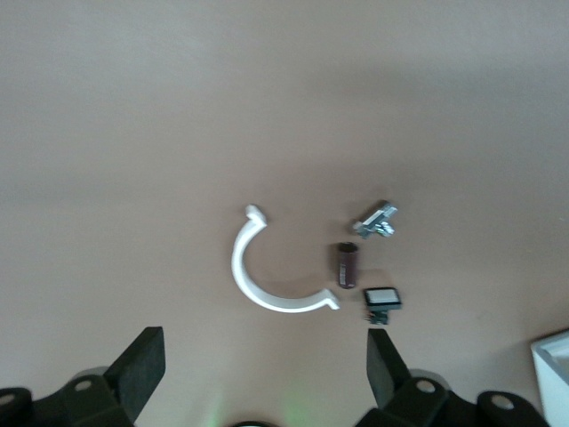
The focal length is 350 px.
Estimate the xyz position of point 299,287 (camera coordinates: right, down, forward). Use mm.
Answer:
(18, 106, 520)

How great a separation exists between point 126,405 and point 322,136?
0.362m

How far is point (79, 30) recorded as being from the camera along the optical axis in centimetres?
37.1

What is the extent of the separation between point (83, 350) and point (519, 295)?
710 mm

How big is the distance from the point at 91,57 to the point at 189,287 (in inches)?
12.67

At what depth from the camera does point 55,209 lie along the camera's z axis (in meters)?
0.456

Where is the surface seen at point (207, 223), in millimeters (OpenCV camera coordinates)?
(-109, 9, 471)

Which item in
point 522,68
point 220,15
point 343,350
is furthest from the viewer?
point 343,350

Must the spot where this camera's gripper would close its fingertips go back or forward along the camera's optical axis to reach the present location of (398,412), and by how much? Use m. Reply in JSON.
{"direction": "back", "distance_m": 0.074}

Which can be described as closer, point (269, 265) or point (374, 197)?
point (374, 197)

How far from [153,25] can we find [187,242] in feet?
0.879

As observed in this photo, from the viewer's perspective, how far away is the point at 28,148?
421 millimetres

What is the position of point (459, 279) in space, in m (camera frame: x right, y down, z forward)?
(0.263, 0.095, 0.524)

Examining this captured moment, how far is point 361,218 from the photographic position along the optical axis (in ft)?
1.559

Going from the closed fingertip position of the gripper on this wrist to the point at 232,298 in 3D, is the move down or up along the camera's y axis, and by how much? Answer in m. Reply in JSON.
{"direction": "down", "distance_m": 0.061}

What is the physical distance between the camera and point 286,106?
0.411 metres

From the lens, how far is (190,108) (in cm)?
40.8

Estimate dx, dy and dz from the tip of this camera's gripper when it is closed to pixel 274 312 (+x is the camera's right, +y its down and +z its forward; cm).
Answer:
(-1.0, 8.6, 37.3)

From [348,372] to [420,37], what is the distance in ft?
1.701

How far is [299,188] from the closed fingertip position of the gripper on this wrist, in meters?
0.308

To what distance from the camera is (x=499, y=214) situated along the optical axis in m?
0.480

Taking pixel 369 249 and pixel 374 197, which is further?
pixel 369 249

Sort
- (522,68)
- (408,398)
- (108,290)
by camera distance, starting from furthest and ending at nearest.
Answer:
(108,290) → (522,68) → (408,398)

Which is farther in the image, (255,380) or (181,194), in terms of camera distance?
(255,380)

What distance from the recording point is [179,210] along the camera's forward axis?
462 millimetres

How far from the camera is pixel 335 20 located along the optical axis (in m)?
0.375

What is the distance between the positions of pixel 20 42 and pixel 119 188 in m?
0.184
